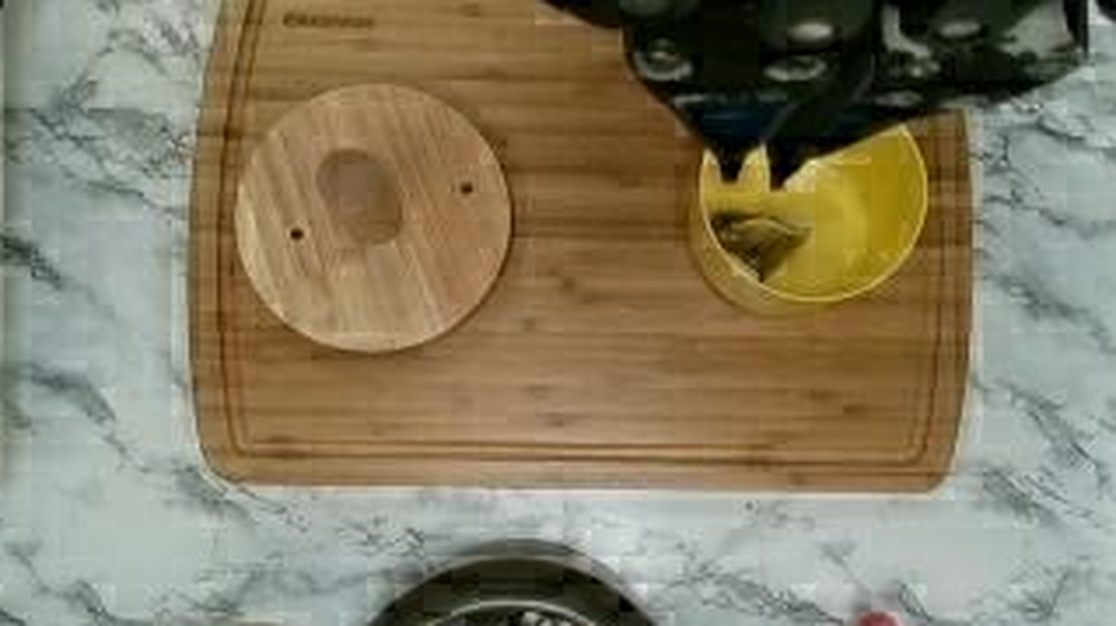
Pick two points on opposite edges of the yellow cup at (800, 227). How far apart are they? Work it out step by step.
Real size ≈ 11.0 cm
Endpoints: (695, 243), (926, 208)
Size in the image = √((926 − 695)² + (243 − 208)²) = 234 px
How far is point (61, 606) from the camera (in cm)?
57.9
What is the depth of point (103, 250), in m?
0.60
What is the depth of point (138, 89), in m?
0.61
